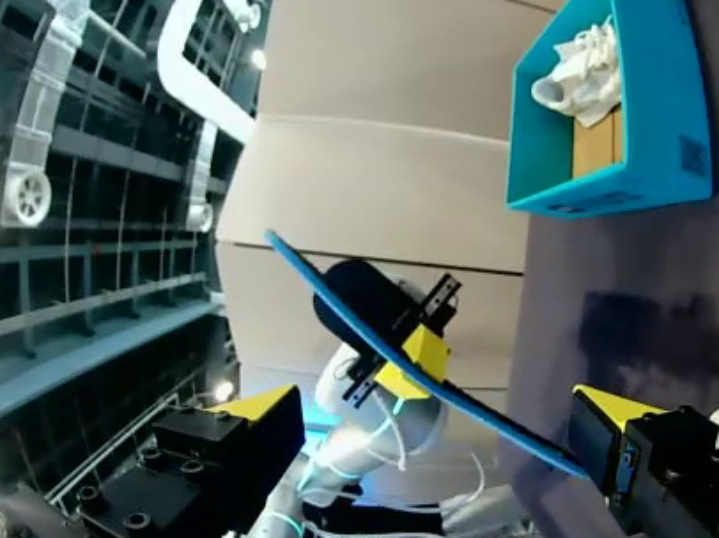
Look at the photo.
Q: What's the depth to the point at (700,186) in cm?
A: 26.8 cm
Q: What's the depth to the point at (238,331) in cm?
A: 192.8 cm
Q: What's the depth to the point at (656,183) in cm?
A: 28.8 cm
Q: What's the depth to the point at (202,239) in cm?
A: 642.4 cm
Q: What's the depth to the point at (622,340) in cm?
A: 43.5 cm
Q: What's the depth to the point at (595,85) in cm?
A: 41.9 cm
